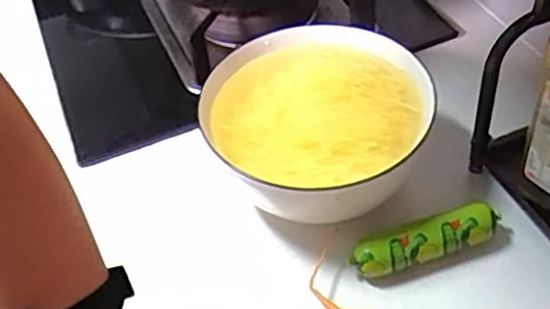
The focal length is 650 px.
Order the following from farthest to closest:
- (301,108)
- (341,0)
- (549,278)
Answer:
(341,0) > (301,108) > (549,278)

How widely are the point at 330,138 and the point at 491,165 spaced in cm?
15.8

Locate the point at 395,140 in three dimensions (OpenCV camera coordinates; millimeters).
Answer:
(103, -12, 547)

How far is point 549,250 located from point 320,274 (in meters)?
0.194

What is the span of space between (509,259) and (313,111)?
0.209 m

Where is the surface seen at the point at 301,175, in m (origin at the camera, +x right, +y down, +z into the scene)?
(0.022, 0.017, 0.523)

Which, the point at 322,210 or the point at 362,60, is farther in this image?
the point at 362,60

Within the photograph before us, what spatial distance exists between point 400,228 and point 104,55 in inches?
63.74

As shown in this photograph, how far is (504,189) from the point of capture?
0.582 metres

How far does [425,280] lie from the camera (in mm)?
528

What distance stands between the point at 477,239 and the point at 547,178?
0.245 feet

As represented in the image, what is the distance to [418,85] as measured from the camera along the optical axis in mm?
569

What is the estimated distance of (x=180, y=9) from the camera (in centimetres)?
76.8

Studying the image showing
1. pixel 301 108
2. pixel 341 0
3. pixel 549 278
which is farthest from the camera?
pixel 341 0

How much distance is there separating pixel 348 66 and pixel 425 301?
22.6 cm

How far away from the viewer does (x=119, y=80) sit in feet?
6.557

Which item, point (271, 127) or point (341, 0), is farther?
point (341, 0)

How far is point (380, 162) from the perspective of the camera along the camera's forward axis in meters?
0.532

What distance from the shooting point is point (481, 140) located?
583 millimetres

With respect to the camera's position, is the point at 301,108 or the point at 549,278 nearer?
the point at 549,278

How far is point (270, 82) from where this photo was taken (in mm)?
605

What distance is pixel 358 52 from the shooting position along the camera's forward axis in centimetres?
61.3

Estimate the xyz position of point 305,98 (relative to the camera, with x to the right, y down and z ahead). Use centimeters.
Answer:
(2.7, -5.1, 58.5)
